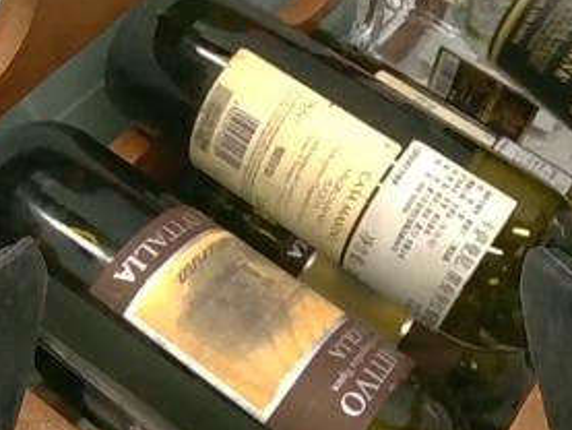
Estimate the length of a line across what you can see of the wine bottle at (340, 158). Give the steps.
True span ≈ 7.0 cm
Edge pixels: (295, 232), (386, 87)
Apparent span = sqrt((386 - 295)^2 + (232 - 87)^2) = 171 px
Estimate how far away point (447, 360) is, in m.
0.318
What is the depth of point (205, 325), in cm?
26.2
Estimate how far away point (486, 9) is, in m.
0.320
